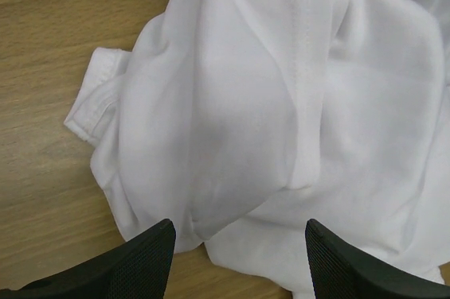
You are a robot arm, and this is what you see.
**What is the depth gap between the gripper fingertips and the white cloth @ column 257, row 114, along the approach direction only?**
3.1 cm

